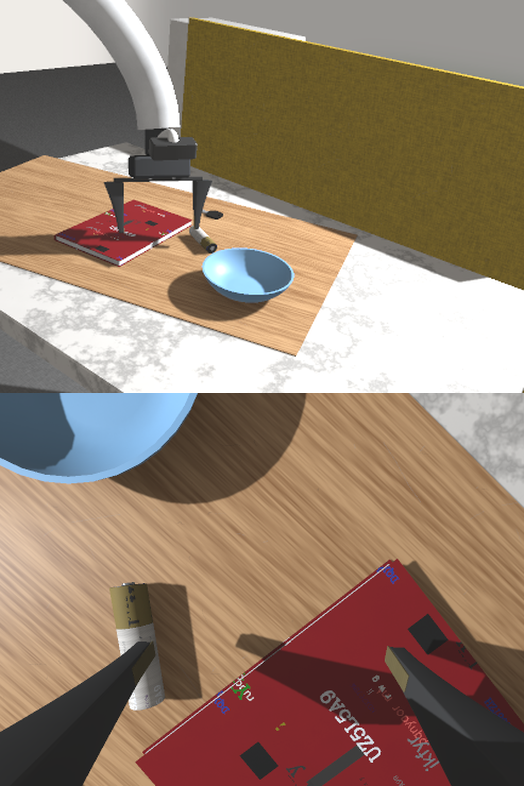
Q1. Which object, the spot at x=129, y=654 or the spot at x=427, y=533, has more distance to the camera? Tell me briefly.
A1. The spot at x=427, y=533, it's more distant.

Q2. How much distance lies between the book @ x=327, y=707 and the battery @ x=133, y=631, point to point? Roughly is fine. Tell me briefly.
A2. Around 110 mm, point to point.

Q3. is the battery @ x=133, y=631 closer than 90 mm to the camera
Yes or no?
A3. No

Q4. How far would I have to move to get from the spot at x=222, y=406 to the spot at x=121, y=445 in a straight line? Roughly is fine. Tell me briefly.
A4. Just about 56 mm.

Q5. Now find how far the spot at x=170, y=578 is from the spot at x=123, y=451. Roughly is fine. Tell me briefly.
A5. Roughly 69 mm.

